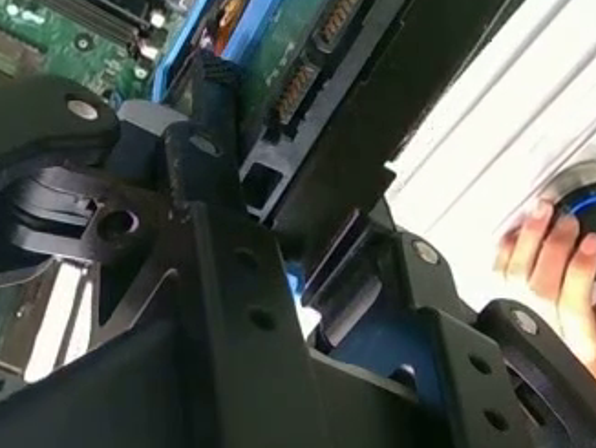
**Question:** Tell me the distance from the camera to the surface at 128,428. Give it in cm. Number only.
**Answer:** 7.0

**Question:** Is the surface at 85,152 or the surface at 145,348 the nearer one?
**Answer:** surface at 145,348

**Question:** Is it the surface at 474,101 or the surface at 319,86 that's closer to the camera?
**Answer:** surface at 319,86

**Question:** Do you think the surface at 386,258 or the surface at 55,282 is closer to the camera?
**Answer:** surface at 386,258

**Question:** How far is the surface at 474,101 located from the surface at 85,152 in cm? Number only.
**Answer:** 40.7

